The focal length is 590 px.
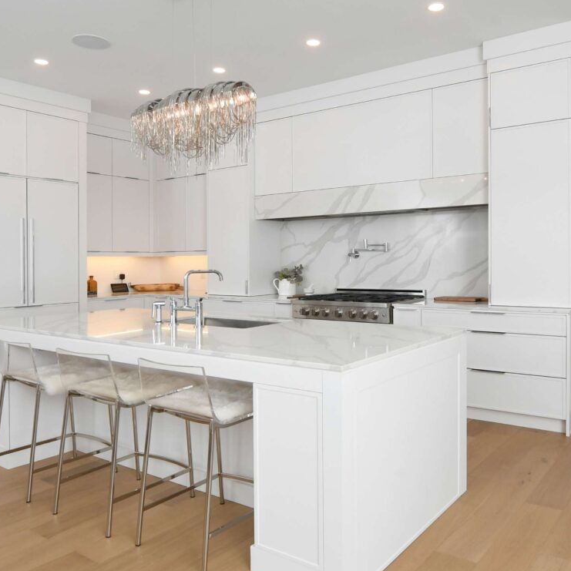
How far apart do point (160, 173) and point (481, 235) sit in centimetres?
366

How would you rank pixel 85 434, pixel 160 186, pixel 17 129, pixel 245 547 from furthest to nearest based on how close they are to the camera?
pixel 160 186, pixel 17 129, pixel 85 434, pixel 245 547

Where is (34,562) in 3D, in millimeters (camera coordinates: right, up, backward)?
(-999, -1099, -2396)

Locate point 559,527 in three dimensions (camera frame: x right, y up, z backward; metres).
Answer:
(1.20, -1.06, -2.63)

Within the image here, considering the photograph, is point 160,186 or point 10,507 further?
point 160,186

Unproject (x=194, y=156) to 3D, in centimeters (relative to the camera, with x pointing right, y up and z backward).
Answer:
(-52, 74, -337)

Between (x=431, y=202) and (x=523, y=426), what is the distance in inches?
70.7

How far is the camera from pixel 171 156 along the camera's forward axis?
135 inches

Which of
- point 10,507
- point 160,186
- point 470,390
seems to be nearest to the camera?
point 10,507

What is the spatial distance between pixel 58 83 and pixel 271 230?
2.38 m

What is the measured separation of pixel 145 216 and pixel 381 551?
203 inches

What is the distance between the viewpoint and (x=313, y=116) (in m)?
5.34

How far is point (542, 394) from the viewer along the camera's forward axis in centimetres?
399

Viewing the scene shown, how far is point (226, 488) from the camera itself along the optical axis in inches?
115

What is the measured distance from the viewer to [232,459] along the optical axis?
2896 millimetres

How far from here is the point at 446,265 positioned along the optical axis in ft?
16.9

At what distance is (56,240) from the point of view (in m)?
5.44

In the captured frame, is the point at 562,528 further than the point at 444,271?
No

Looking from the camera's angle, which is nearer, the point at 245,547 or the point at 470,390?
the point at 245,547

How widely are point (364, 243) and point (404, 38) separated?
6.48 ft

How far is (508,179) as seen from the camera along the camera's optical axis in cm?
418

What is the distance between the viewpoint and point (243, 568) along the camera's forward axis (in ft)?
7.59

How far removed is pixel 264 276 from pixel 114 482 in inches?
132
